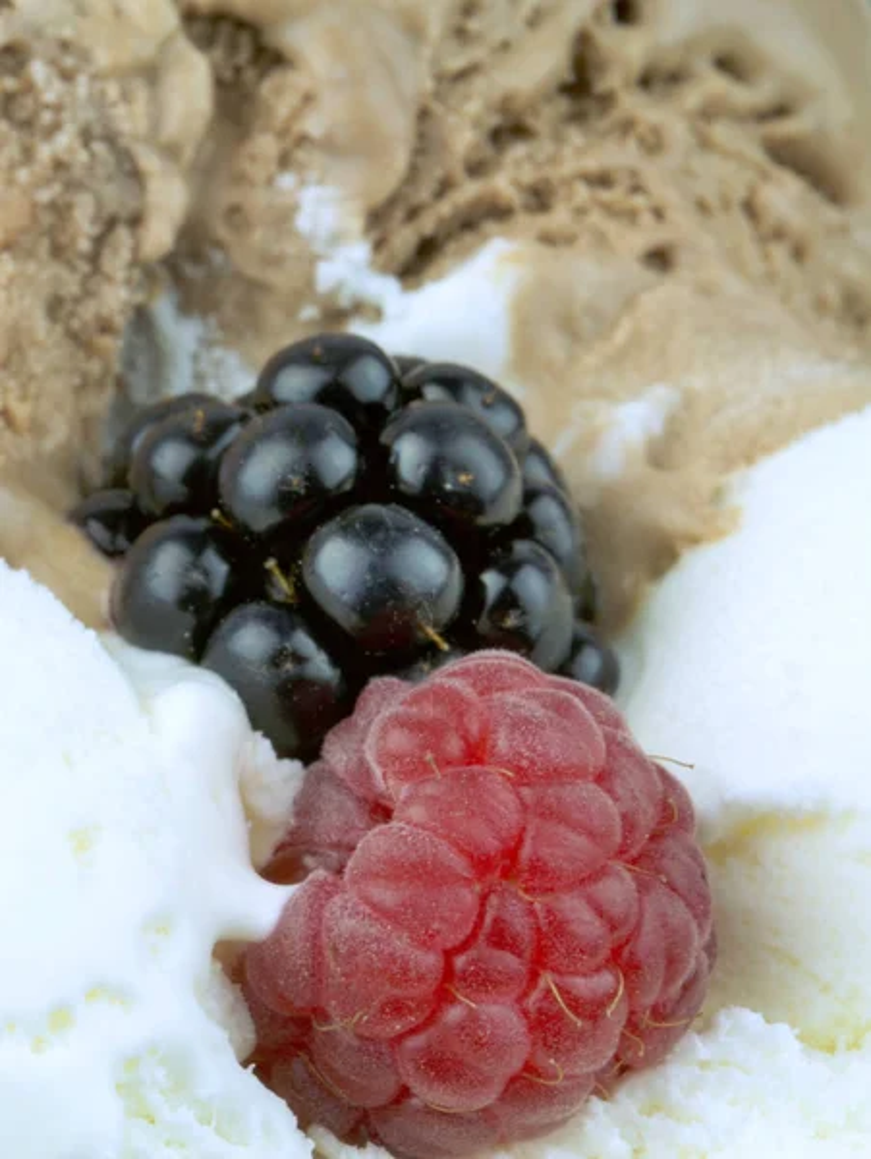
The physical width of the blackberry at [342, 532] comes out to 2.2 cm.
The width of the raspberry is 1.9 cm.
